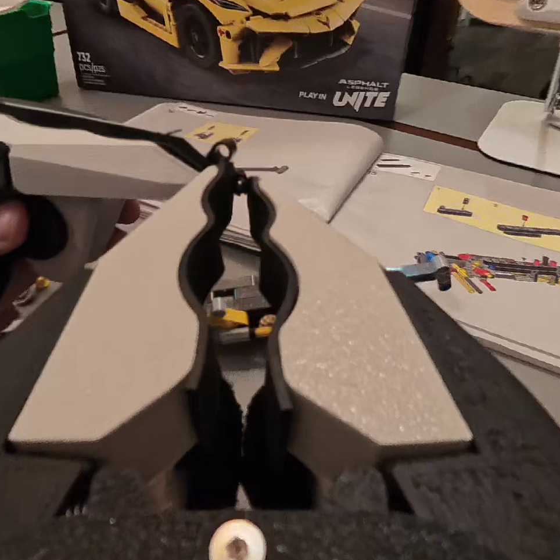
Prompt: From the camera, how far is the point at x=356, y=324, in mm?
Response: Somewhere near 86 millimeters.

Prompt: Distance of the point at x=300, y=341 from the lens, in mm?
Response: I'd say 82 millimeters.

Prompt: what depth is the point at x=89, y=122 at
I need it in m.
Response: It's roughly 0.174 meters from the lens.

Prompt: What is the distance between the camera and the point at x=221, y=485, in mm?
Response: Somewhere near 212 millimeters.

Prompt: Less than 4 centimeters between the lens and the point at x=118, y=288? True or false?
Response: false

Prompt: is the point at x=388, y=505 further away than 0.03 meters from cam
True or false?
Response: true

